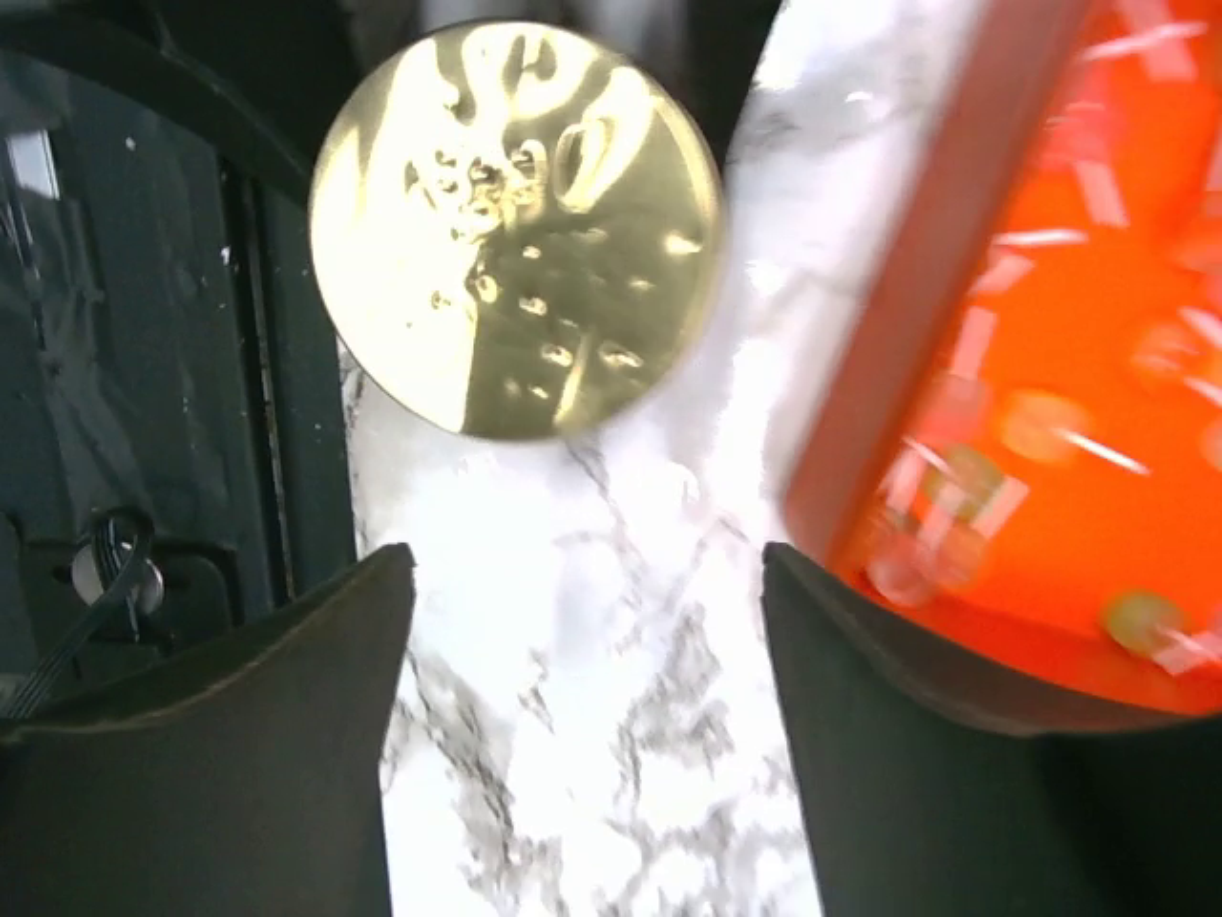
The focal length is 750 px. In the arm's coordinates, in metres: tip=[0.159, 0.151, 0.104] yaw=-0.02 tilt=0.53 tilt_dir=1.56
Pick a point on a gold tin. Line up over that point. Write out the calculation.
Gold tin: at (516, 199)
Spot straight below the gripper: (597, 430)
Error right in the picture ≈ -0.012 m
Error up in the picture ≈ 0.068 m
Picture right, in the arm's axes = (cos(yaw), sin(yaw)) = (cos(-0.02), sin(-0.02)) = (1.000, -0.020)
Picture up, in the arm's axes = (-sin(yaw), cos(yaw)) = (0.020, 1.000)
Move = error right × picture right + error up × picture up = -0.012 × (1.000, -0.020) + 0.068 × (0.020, 1.000) = (-0.011, 0.068) m
Target = tip + move = (0.159, 0.151) + (-0.011, 0.068) = (0.148, 0.219) m
Distance to move = √((-0.011)² + 0.068²) = 0.069 m
Lined up before the move (within 0.02 m)? 0.069 ≥ 0.02, so no
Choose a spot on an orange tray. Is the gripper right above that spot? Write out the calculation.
Orange tray: at (1016, 438)
Spot straight below the gripper: (597, 430)
Error right in the picture ≈ 0.126 m
Error up in the picture ≈ -0.001 m
Picture right, in the arm's axes = (cos(yaw), sin(yaw)) = (cos(-0.02), sin(-0.02)) = (1.000, -0.020)
Picture up, in the arm's axes = (-sin(yaw), cos(yaw)) = (0.020, 1.000)
Move = error right × picture right + error up × picture up = 0.126 × (1.000, -0.020) + (-0.001) × (0.020, 1.000) = (0.126, -0.004) m
Target = tip + move = (0.159, 0.151) + (0.126, -0.004) = (0.285, 0.147) m
Distance to move = √(0.126² + (-0.004)²) = 0.126 m
Lined up (within 0.02 m)? 0.126 ≥ 0.02, so no
